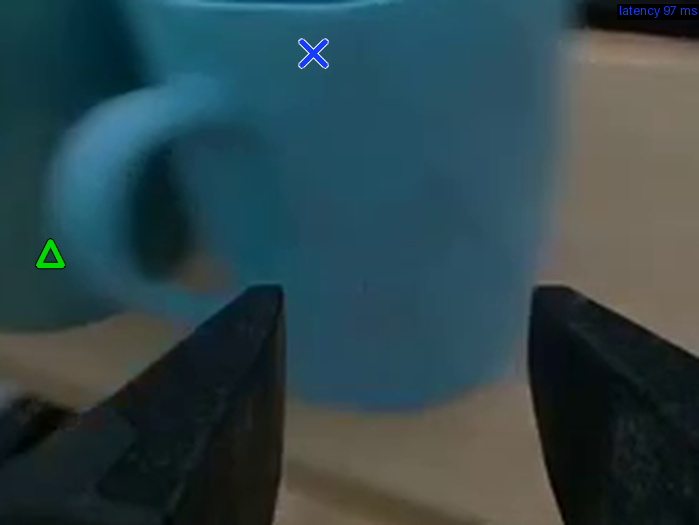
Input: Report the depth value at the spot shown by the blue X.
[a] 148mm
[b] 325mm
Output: a
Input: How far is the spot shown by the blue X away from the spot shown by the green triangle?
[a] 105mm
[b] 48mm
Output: a
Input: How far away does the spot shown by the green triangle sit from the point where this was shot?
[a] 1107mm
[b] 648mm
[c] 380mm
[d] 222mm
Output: d
